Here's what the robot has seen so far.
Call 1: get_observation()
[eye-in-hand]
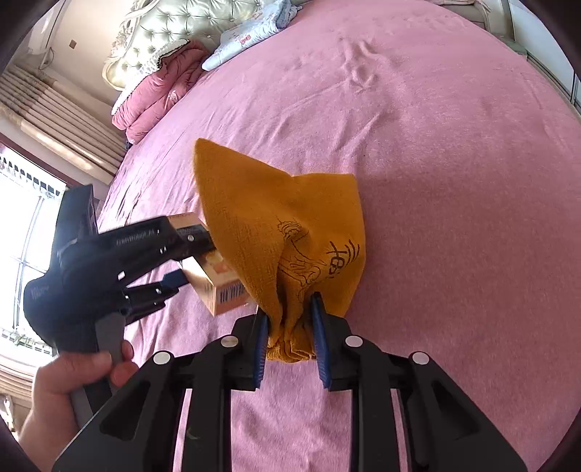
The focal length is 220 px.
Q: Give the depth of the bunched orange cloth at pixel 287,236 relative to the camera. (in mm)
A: 110 mm from the camera.
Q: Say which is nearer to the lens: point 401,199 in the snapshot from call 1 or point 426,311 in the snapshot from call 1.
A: point 426,311 in the snapshot from call 1
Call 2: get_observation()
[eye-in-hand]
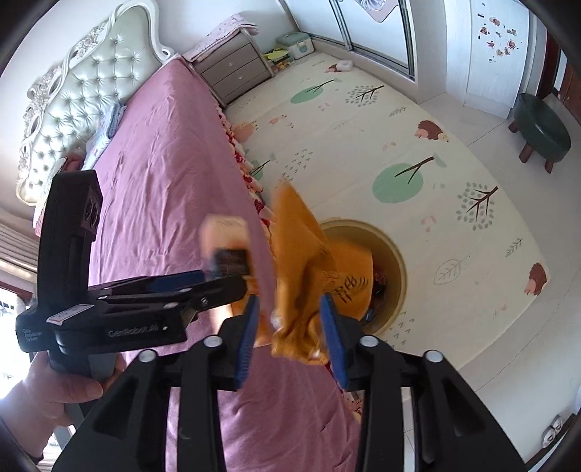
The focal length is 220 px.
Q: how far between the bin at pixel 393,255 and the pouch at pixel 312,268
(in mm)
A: I'd say 392 mm.
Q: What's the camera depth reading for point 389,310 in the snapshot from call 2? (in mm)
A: That's 464 mm.
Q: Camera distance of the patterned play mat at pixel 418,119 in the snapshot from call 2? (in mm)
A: Estimated at 776 mm.
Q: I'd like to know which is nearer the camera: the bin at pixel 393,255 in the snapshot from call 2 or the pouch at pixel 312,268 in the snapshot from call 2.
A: The pouch.
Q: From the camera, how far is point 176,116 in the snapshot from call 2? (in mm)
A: 518 mm, roughly.
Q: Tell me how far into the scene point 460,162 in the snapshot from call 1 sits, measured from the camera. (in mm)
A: It's about 133 mm away.
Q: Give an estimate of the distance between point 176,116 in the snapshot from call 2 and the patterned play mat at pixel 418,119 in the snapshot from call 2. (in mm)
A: It comes to 977 mm.
